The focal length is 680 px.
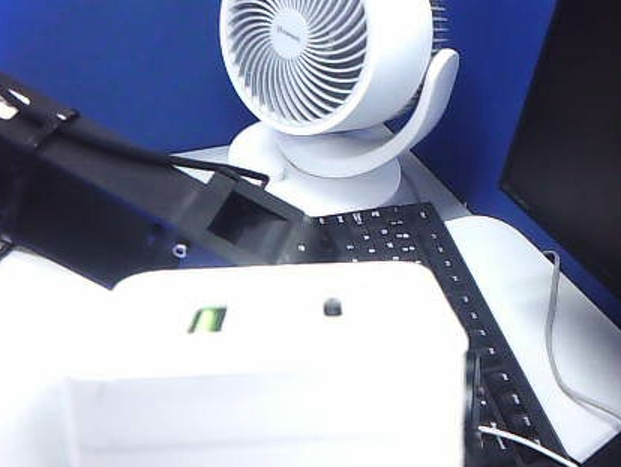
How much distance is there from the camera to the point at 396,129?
85.1 cm

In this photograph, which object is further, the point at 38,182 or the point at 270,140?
the point at 270,140

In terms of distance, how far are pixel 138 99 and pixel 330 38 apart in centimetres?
28.9

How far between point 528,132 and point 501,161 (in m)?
0.239

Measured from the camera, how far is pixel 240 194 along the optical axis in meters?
0.276

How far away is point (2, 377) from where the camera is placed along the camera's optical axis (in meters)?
0.600

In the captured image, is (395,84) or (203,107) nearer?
(395,84)

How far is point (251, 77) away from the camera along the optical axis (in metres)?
0.689

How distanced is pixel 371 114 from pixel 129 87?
0.983ft

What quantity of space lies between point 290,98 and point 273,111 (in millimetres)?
26

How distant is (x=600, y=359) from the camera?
2.035 ft

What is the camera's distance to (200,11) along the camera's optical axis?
0.765 meters

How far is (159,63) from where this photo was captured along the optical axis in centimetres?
78.4

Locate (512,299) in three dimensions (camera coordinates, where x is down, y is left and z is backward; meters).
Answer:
(0.065, -0.200, -0.669)

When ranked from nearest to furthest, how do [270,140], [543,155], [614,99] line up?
[614,99]
[543,155]
[270,140]

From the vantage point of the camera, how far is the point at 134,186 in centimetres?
25.9

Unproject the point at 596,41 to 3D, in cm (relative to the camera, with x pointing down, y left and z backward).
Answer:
(-12.8, -19.1, -44.0)

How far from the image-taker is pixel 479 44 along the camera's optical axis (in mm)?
755

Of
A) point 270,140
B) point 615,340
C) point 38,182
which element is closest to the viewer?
point 38,182

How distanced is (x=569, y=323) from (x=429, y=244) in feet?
0.507

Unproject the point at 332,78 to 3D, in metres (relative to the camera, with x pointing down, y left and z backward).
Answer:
(-0.145, -0.020, -0.630)

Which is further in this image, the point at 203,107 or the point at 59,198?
the point at 203,107

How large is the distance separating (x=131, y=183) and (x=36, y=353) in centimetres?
41.8
